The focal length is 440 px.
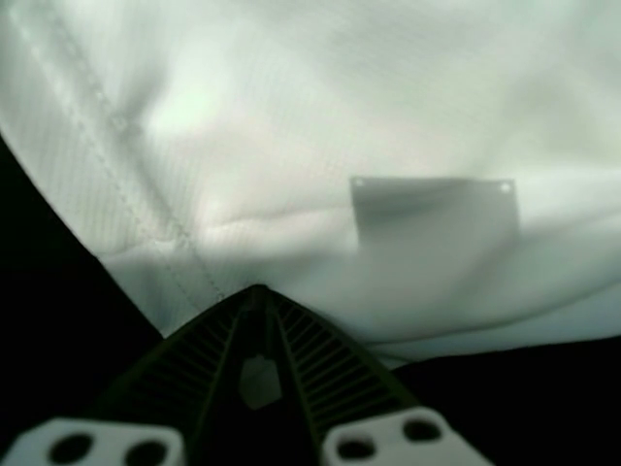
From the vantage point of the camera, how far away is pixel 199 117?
137 millimetres

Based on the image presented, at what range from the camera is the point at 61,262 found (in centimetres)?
12.0
